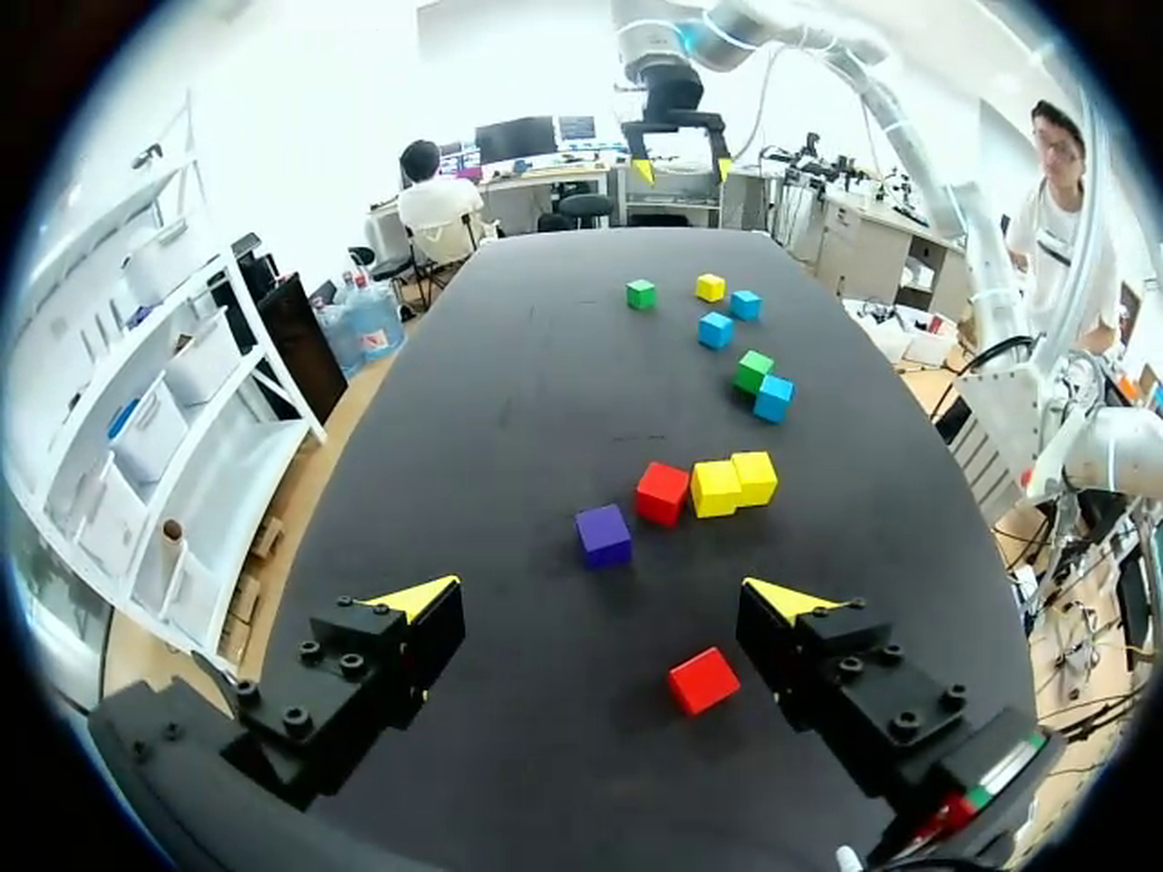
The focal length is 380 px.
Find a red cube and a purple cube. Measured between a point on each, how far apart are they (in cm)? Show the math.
Red cube: pixel (660, 495), depth ≈ 26.3 cm
Purple cube: pixel (604, 535), depth ≈ 24.5 cm
Gap in the image plane ≈ 4.6 cm
Depth gap = 26.3 - 24.5 = 1.8 cm
Straight-line distance = √(gap in the image plane² + depth gap²) = √(4.6² + 1.8²) = 4.9 cm
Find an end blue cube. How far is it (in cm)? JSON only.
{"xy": [745, 304], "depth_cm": 46.1}
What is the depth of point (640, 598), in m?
0.242
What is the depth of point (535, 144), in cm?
217.0
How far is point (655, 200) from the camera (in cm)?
236.7
